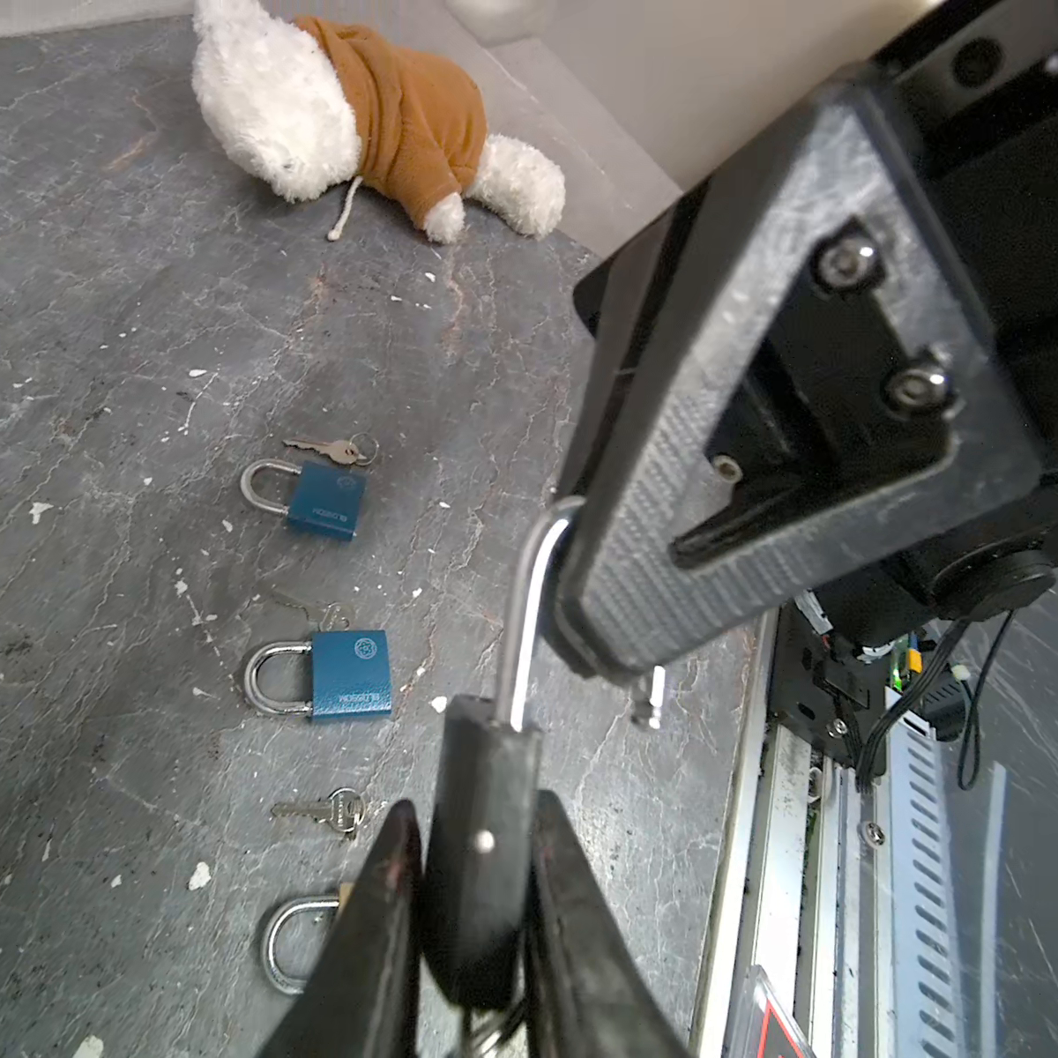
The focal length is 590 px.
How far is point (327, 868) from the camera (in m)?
0.230
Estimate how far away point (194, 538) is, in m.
0.289
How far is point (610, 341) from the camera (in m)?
0.103
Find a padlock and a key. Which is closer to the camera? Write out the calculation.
Padlock: at (325, 501), depth ≈ 31.0 cm
Key: at (343, 806), depth ≈ 24.3 cm
Comparison: 24.3 < 31.0
Closer: key
